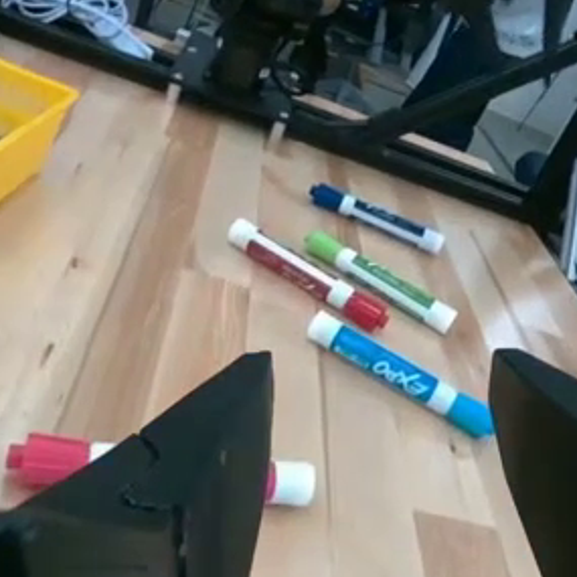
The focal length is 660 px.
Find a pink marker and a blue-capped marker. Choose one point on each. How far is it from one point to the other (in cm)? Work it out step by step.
Pink marker: at (43, 458), depth ≈ 24.4 cm
Blue-capped marker: at (331, 199), depth ≈ 55.8 cm
Offset across the image ≈ 16.9 cm
Depth offset = 55.8 − 24.4 = 31.4 cm
Straight-line distance = √(offset across the image² + depth offset²) = √(16.9² + 31.4²) = 35.7 cm
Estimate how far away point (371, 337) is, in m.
0.425
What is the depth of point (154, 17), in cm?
274.8
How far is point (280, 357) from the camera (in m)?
0.370
